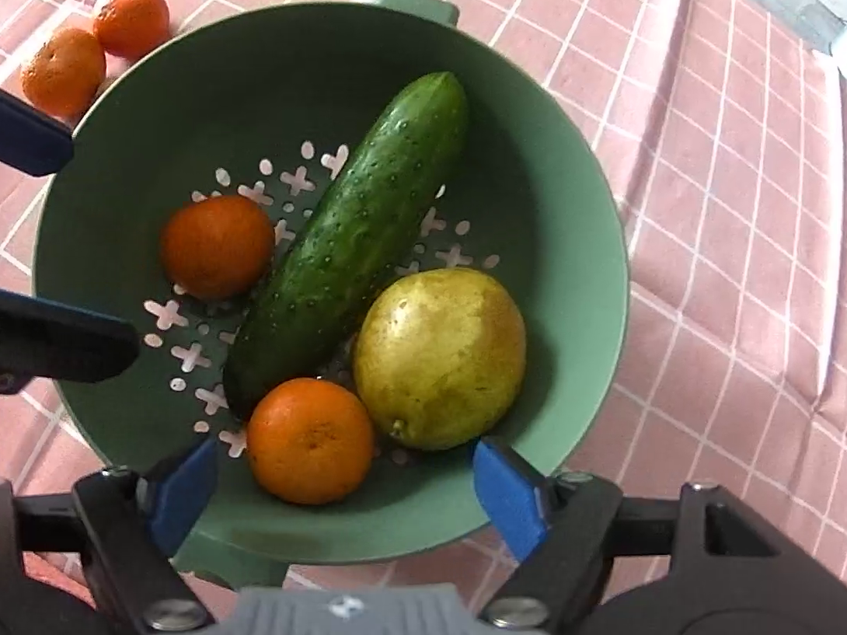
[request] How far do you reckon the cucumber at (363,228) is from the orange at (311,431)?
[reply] 7.3 cm.
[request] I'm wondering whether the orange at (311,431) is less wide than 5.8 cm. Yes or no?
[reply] Yes.
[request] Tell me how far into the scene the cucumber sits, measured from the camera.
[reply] 20.5 cm.
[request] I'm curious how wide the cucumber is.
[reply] 3.4 cm.
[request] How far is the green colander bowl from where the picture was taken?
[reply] 23.0 cm.
